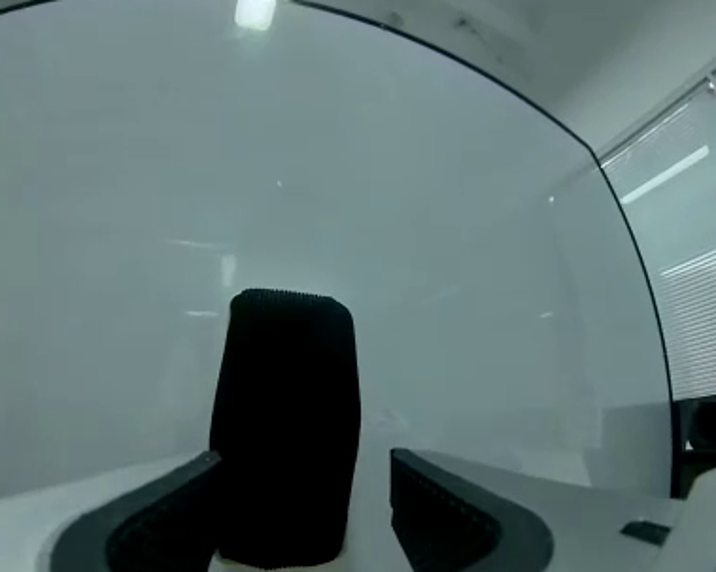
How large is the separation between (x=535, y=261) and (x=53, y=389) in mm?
347

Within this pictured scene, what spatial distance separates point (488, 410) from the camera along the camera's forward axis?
166mm

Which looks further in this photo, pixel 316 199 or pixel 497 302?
pixel 497 302

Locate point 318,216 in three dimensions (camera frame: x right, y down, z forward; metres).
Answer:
(-0.023, -0.041, 0.165)

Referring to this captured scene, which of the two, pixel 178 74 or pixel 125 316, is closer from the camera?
pixel 125 316

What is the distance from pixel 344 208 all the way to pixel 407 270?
0.05 metres

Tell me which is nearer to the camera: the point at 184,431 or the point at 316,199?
the point at 184,431

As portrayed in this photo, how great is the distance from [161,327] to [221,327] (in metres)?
0.03

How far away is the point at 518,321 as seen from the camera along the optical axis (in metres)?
0.21

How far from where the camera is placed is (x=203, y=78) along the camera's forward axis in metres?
0.17

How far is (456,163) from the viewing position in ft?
0.82

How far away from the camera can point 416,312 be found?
168mm

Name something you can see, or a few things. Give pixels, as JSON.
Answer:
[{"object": "eraser", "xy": [288, 421]}]

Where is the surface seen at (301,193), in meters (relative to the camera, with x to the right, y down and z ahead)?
(-0.033, -0.056, 0.166)

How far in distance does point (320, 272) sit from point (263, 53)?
0.22m

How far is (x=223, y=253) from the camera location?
0.13 metres

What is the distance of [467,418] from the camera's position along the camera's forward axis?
6.20 inches

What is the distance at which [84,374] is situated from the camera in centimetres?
8.5
